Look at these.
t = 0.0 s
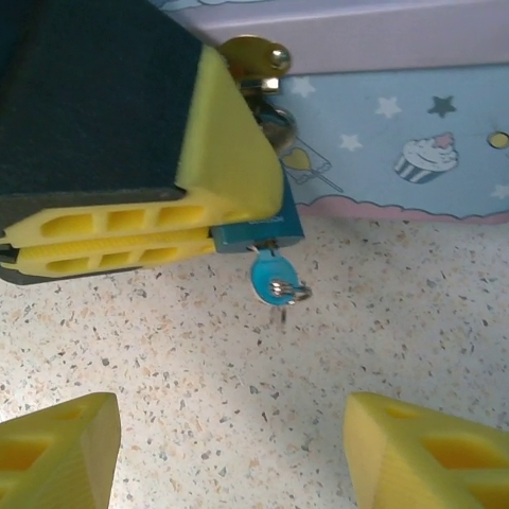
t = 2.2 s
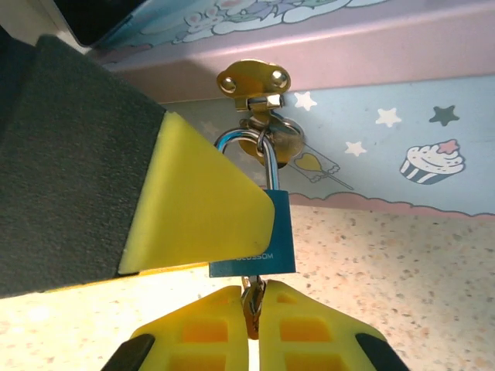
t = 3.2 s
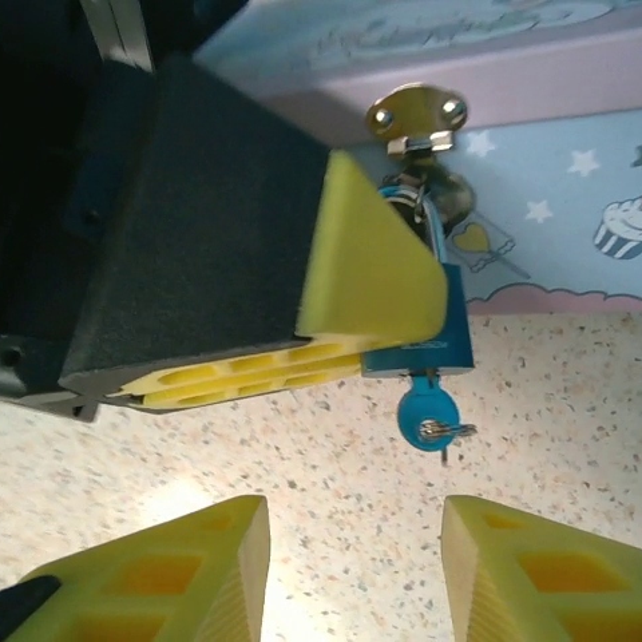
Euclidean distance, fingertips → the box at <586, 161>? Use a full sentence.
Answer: The gap between the jaw tips and the box at <586, 161> is about 3.9 inches.
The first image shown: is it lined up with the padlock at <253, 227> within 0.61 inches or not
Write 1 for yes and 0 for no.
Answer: 0
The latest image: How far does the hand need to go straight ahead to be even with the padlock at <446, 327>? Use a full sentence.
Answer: The along-axis distance from the fingertips to the padlock at <446, 327> works out to 1.4 inches.
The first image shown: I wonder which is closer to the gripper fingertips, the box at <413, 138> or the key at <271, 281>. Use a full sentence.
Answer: Between the box at <413, 138> and the key at <271, 281>, the end effector is closest to the key.
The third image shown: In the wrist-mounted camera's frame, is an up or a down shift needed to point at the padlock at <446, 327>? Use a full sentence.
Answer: To face the padlock at <446, 327> head-on, the arm should shift in its camera frame up.
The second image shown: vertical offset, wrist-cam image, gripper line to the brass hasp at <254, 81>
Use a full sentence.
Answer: To bring the jaws onto the brass hasp at <254, 81> vertically in the wrist view, the gripper should travel 2.4 inches up.
